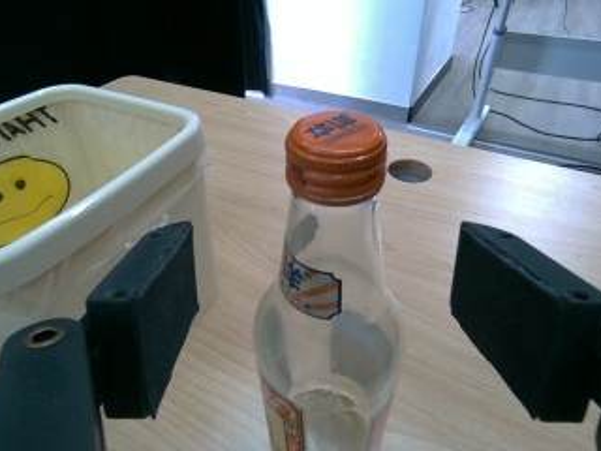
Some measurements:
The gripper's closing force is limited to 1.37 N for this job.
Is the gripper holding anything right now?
No, its jaws are open and not touching anything.

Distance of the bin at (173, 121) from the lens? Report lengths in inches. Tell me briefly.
About 10.3 inches from the camera.

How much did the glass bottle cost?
The photo can't show what the bottle cost.

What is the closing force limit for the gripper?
1.37 N

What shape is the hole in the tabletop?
Round

